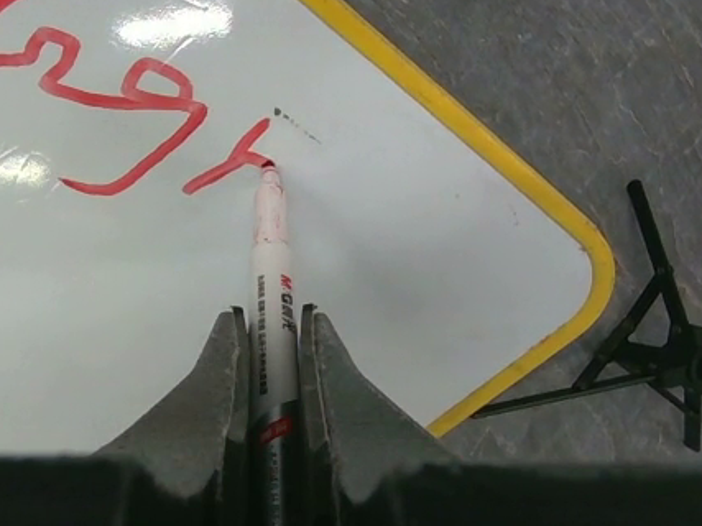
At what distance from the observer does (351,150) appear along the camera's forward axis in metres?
0.181

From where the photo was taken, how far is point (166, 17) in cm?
16.0

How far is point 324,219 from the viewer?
192 mm

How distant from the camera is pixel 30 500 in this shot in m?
0.032

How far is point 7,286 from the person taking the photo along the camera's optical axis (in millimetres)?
200

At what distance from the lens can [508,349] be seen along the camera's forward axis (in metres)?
0.220

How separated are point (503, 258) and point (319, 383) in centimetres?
11.5

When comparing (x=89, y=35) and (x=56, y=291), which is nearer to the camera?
(x=89, y=35)

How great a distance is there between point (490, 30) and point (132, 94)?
30.3 cm

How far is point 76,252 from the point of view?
0.638ft

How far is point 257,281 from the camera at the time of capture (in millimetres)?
150

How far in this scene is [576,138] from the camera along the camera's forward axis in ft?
1.494

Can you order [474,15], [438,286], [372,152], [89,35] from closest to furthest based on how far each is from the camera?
[89,35]
[372,152]
[438,286]
[474,15]

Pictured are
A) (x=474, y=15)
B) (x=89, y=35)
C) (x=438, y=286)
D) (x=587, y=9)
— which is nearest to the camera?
(x=89, y=35)

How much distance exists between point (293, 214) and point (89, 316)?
71 mm

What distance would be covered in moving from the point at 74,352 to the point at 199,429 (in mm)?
148

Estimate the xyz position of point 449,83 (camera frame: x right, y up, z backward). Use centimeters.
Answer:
(5.6, 10.3, -41.2)

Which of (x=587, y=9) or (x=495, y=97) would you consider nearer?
(x=495, y=97)

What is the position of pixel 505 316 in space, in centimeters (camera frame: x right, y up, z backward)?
(4.5, -1.6, -21.3)

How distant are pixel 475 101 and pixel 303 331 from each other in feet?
1.064

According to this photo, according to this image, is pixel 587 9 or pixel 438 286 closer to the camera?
pixel 438 286

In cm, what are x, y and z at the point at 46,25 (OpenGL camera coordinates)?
(-7.2, 5.6, -16.0)

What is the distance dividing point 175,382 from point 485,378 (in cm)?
9.7
